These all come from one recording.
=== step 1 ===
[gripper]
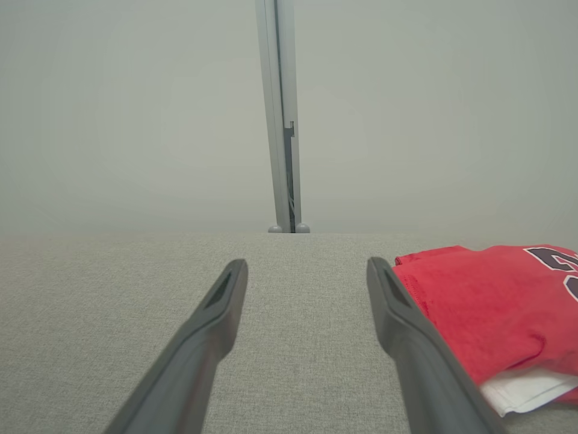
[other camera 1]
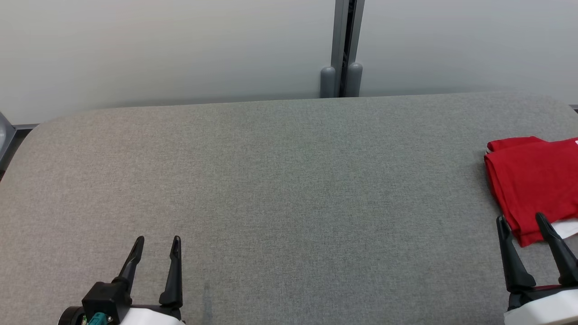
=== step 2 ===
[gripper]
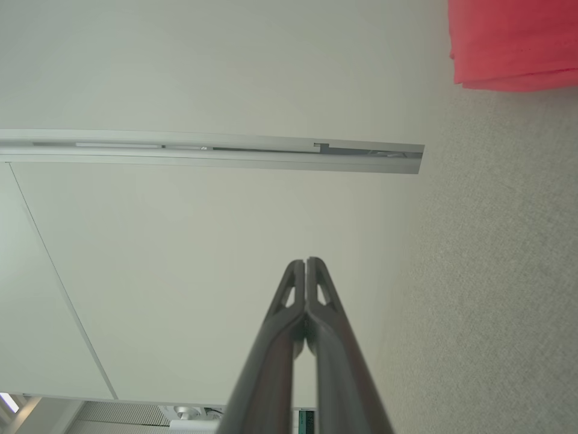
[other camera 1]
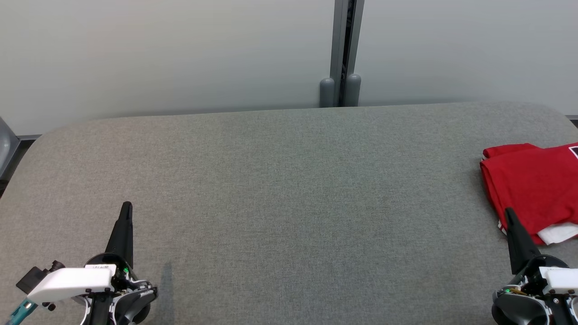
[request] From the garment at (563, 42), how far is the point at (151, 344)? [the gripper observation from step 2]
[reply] 1.172 metres
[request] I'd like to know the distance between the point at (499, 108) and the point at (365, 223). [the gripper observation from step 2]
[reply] 0.566 metres
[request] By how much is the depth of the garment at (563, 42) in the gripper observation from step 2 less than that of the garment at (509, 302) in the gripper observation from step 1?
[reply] 0.097 metres
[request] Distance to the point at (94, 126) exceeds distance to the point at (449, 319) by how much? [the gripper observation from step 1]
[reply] 0.537 metres
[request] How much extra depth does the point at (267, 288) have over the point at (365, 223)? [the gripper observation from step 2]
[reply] 0.116 metres
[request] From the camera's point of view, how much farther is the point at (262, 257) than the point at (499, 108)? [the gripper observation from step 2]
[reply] 0.634 metres
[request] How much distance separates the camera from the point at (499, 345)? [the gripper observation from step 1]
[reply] 0.211 metres
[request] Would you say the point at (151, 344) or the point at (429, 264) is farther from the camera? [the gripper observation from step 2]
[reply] the point at (151, 344)
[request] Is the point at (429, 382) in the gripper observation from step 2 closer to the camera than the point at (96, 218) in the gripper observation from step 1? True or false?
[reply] true
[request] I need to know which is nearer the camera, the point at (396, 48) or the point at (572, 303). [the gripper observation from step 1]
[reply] the point at (572, 303)
